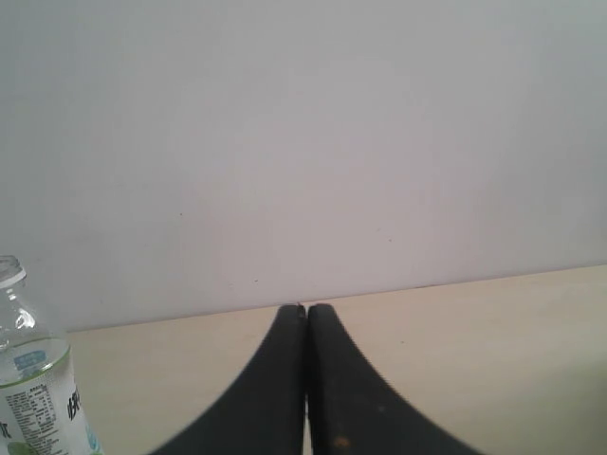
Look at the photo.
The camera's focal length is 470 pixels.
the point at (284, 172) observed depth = 0.670 metres
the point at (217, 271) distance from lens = 0.721 metres
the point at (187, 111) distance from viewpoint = 0.629 metres
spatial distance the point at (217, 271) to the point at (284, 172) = 0.189 metres
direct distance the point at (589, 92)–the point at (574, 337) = 0.338 metres
